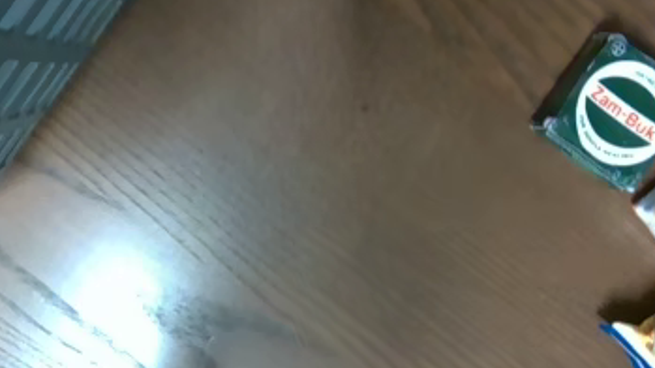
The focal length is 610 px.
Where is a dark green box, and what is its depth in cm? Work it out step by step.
Position in the image: (616, 109)
Edge pixels: (577, 163), (651, 59)
Span in the image = sqrt((651 - 577)**2 + (163 - 59)**2) = 128 px
Real span ~ 6.7 cm
Distance = focal length * real span / span in the image = 610 * 6.7 / 128 = 31.9 cm
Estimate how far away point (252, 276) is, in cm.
35.6
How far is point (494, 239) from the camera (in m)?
0.359
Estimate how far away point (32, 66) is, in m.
0.228
